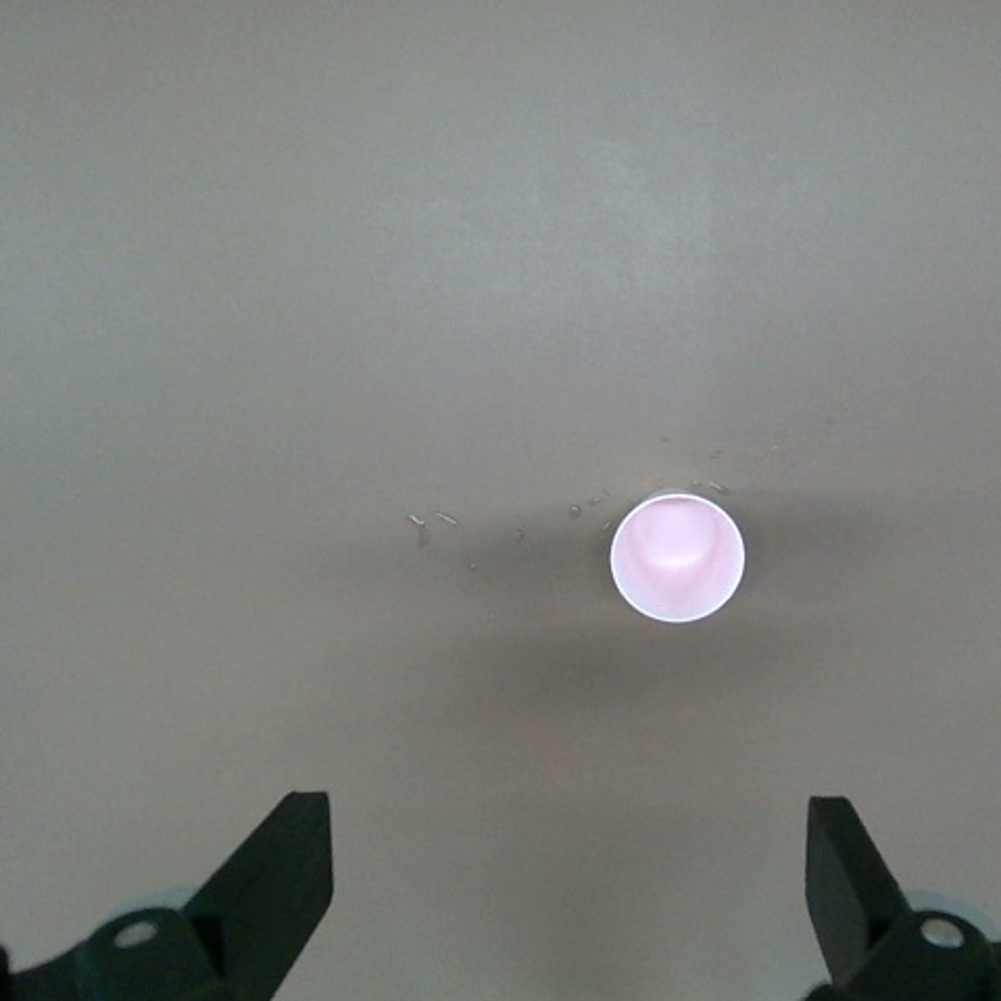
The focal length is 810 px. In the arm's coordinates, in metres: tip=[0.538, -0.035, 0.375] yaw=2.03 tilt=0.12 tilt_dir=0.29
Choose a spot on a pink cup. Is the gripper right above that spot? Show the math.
Pink cup: at (680, 553)
Going straight down, the gripper lands at: (619, 484)
Offset right in the image ≈ 0.039 m
Offset up in the image ≈ -0.043 m
Image right, in the arm's axes = (cos(yaw), sin(yaw)) = (cos(2.03), sin(2.03)) = (-0.443, 0.896)
Image up, in the arm's axes = (-sin(yaw), cos(yaw)) = (-0.896, -0.443)
Move = offset right × image right + offset up × image up = 0.039 × (-0.443, 0.896) + (-0.043) × (-0.896, -0.443) = (0.021, 0.054) m
Goal = tip + move = (0.538, -0.035) + (0.021, 0.054) = (0.559, 0.019) m
Distance to move = √(0.021² + 0.054²) = 0.058 m
Lined up (within 0.02 m)? 0.058 ≥ 0.02, so no
